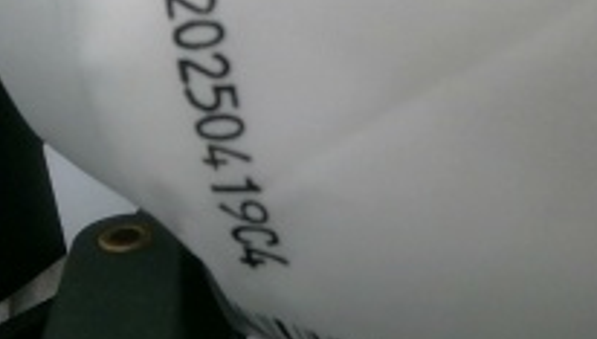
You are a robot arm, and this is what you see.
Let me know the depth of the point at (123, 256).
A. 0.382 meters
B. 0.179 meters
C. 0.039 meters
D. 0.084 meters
D
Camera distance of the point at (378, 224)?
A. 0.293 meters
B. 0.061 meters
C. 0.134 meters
B
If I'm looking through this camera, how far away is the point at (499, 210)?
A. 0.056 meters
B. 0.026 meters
A
